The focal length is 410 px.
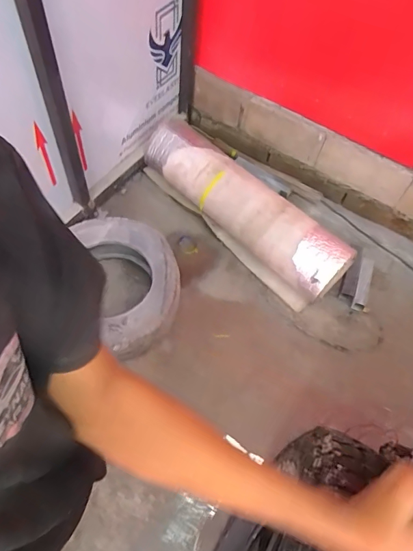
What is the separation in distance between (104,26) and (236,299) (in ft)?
3.84

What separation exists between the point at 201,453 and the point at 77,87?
176.1cm

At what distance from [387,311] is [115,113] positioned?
1.48 metres

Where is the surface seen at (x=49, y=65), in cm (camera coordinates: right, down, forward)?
(-44.4, -59.4, 117.2)

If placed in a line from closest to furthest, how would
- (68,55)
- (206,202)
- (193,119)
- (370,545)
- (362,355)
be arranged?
(370,545) → (68,55) → (362,355) → (206,202) → (193,119)

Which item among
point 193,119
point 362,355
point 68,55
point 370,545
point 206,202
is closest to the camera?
point 370,545

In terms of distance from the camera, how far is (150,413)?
41.9 cm

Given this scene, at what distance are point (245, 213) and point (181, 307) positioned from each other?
498mm

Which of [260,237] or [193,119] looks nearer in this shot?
[260,237]

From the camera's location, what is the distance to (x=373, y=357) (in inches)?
66.20

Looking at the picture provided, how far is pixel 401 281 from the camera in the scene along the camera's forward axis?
6.249 feet

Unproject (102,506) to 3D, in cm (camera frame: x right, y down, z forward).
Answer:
(-33.0, 73.8, 131.9)

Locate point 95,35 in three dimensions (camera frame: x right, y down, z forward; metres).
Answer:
(-0.404, -0.875, 1.506)

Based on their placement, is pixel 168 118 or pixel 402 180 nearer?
pixel 402 180

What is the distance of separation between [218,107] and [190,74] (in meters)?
0.21

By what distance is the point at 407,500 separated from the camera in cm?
40.2

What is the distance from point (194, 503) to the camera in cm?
131.0

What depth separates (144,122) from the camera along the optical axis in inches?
76.67

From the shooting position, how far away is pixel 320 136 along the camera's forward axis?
184.8 cm

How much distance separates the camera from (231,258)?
6.165ft

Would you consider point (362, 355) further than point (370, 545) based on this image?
Yes

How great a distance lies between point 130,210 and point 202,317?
25.54 inches

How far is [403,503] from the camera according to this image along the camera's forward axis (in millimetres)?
402
